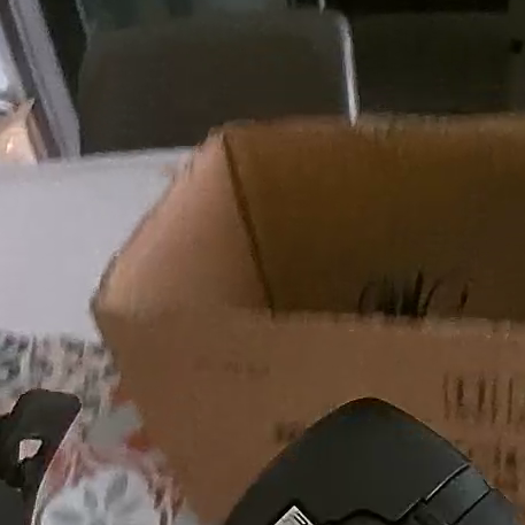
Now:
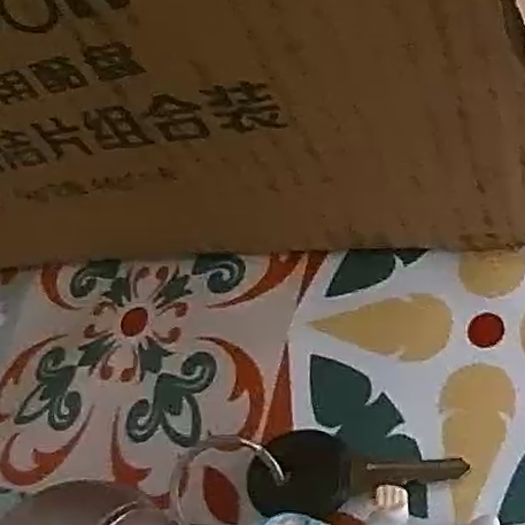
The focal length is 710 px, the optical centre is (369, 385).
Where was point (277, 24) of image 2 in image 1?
out of view
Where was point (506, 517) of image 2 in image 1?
out of view
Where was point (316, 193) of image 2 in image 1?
out of view
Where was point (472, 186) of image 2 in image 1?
out of view
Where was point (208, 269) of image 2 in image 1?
out of view
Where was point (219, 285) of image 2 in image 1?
out of view
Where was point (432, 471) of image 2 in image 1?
out of view
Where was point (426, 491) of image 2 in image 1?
out of view
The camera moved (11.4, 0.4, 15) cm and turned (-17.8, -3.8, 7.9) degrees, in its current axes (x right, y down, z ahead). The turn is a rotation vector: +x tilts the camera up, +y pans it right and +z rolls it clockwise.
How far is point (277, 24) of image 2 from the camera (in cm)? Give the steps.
Match in image 1: out of view, so can't triangulate
Depth: about 10.2 cm
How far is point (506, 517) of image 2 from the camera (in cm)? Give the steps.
Match in image 1: out of view, so can't triangulate
Depth: about 13.2 cm
